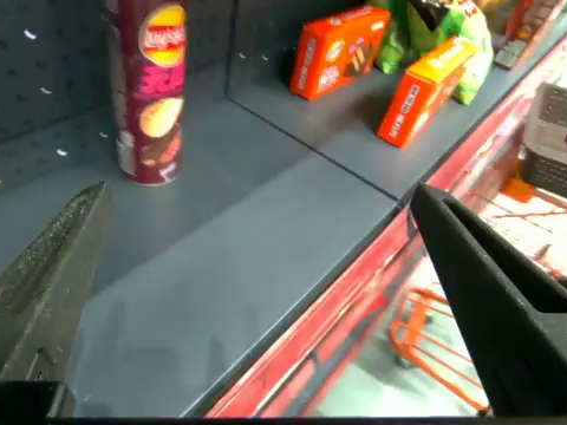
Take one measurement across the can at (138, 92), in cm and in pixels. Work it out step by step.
Physical size ≈ 6.4 cm
Edges: (112, 92), (183, 92)
Apparent size = 183 - 112 = 71 px
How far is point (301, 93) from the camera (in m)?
0.576
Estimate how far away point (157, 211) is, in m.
0.381
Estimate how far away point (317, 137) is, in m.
0.510
